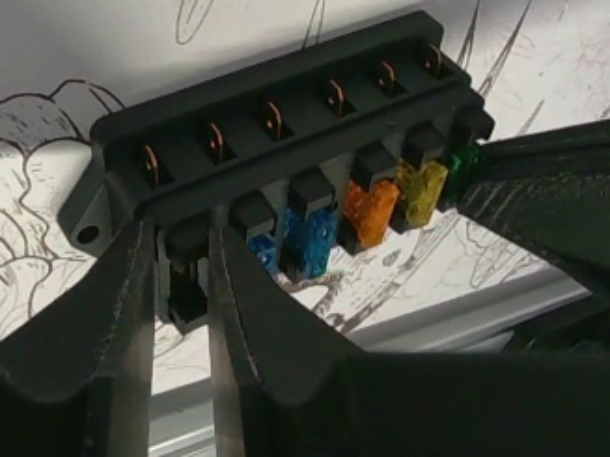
Input: Which is farther from the spot the photo was taken from, the point at [338, 101] or the point at [81, 28]?
Output: Between the point at [338, 101] and the point at [81, 28], the one lying at greater depth is the point at [338, 101].
Input: Please compare the point at [541, 420] and the point at [4, 269] and say which is nearer to the camera.
Output: Of the point at [541, 420] and the point at [4, 269], the lower depth value goes to the point at [541, 420].
Input: What depth would a depth sensor at the camera report for the point at [138, 280]? [cm]
Output: From the look of it, the point at [138, 280] is 10.9 cm from the camera.
Input: From where this photo was taken, how far away is the point at [480, 282]? [cm]
Output: The point at [480, 282] has a depth from the camera of 35.6 cm.
Input: Are the camera and the point at [122, 157] more than 8 cm apart? Write 1 for yes and 0 for no.
Output: 1
Input: How far is it from the point at [138, 280] over to the point at [480, 282]? [cm]
Output: Measured point to point, the point at [138, 280] and the point at [480, 282] are 26.8 cm apart.
Input: What is the true 3D distance from the point at [122, 157] to the point at [541, 420]? [cm]
Output: A string stretched from the point at [122, 157] to the point at [541, 420] would measure 12.9 cm.
